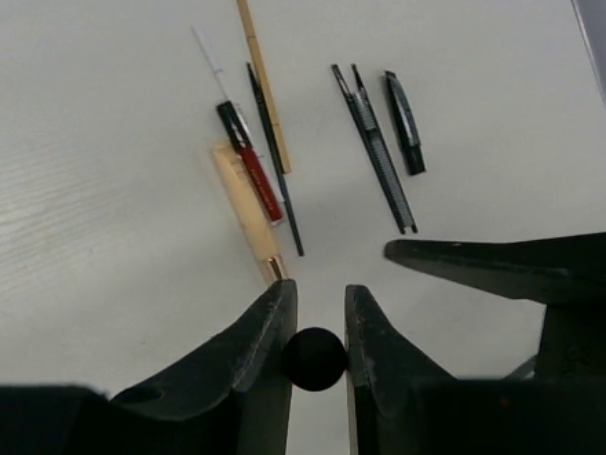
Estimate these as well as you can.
Query: Compute the depth of the point at <139, 130> in camera coordinates. Measure in inches. Just the number.
Result: 15.7
Query: Of the two, the point at <573, 452> and the point at <372, 37>, which one is farther back?
Result: point at <372, 37>
Query: The point at <69, 345>: more than 10in from the lens or not?
Result: yes
